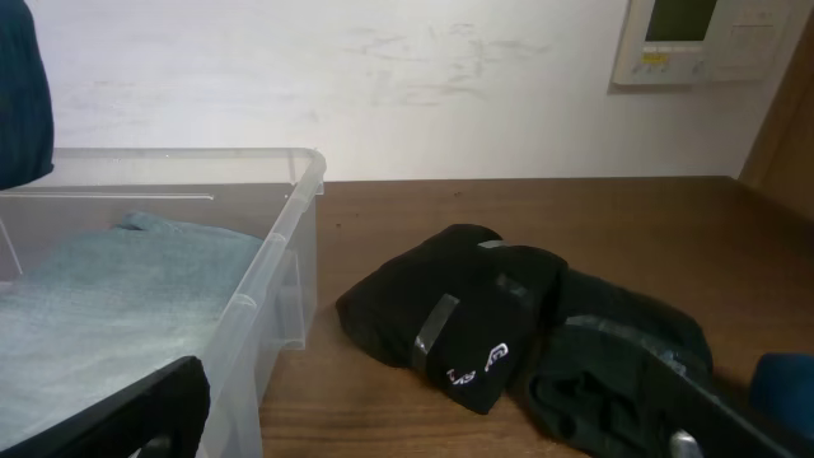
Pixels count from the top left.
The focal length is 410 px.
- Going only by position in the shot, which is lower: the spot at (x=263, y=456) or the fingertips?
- The spot at (x=263, y=456) is lower in the shot.
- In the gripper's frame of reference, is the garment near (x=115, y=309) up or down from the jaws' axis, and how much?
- Move 3.8 inches down.
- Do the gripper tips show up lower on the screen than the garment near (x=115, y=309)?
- Yes.
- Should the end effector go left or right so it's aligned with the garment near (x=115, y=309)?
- From what I can see, left.
